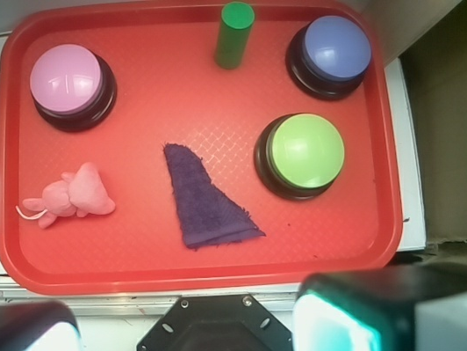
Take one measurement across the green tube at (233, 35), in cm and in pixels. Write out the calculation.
Actual span ≈ 2.7 cm
Edge pixels: (218, 33), (248, 37)
Span in pixels = √((248 - 218)² + (37 - 33)²) = 30 px
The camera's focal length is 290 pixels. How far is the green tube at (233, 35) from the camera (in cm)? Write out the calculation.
Distance from the camera = focal length · actual span / span in pixels = 290 · 2.7 / 30 = 26.1 cm
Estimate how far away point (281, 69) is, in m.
0.305
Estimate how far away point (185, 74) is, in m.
0.302
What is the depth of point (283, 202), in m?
0.295
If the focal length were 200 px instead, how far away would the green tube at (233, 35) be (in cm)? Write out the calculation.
Distance from the camera = focal length · actual span / span in pixels = 200 · 2.7 / 30 = 18.0 cm
